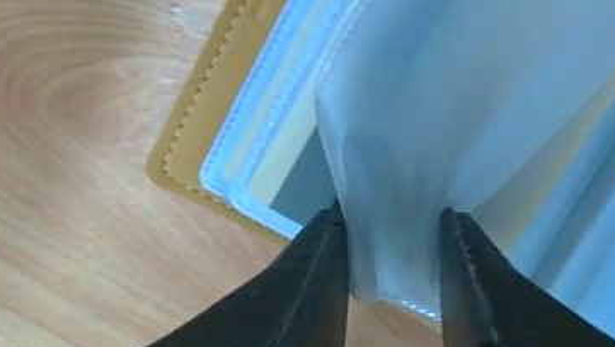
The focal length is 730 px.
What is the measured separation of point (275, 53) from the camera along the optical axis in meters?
0.155

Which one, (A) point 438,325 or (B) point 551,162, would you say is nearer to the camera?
(B) point 551,162

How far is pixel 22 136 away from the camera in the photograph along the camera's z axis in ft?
0.558

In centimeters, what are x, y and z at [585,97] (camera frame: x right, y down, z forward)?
(5.4, -1.5, 13.7)

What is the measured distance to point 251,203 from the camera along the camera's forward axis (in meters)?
0.160

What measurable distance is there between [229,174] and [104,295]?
0.142 ft

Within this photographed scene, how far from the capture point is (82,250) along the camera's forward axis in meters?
0.175

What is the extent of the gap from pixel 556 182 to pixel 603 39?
0.030 m

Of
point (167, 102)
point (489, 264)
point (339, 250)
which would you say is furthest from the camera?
point (167, 102)

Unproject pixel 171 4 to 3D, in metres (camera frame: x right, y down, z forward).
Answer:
(-0.028, -0.036, 0.157)

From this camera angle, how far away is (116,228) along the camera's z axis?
17.2 centimetres

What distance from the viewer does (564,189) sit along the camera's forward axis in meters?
0.143

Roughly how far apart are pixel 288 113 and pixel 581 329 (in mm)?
84

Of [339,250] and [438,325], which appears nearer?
[339,250]

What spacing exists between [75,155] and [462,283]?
99mm

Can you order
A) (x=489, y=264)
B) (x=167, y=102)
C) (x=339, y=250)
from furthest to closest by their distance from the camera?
(x=167, y=102)
(x=339, y=250)
(x=489, y=264)

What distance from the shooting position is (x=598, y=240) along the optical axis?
0.461 feet

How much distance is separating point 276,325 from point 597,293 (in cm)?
8.1

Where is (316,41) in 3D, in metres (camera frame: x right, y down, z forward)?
(0.002, -0.027, 0.150)

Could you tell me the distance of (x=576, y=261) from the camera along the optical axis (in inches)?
5.61

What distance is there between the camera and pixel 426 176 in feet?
0.468

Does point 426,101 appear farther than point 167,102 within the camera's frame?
No
